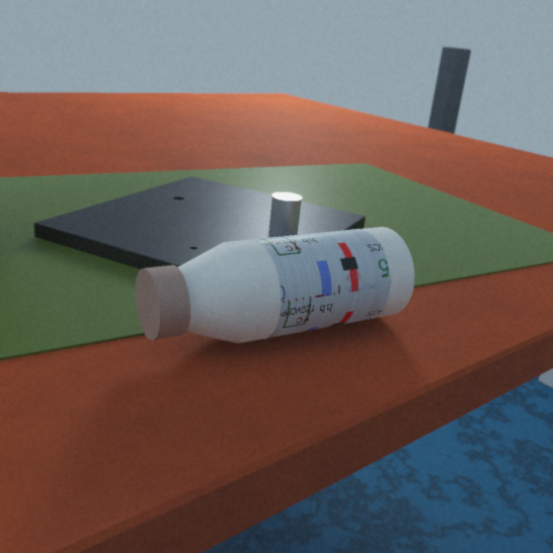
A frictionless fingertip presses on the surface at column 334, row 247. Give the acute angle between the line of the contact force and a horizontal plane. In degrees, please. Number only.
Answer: 66
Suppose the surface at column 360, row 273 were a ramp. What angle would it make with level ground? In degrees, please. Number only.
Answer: 62
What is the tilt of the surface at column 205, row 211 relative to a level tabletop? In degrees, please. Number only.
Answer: 0
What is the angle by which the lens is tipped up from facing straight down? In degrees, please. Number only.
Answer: 68
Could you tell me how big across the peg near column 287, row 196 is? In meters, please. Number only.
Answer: 0.02
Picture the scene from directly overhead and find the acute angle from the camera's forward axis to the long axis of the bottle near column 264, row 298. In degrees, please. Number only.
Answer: 58
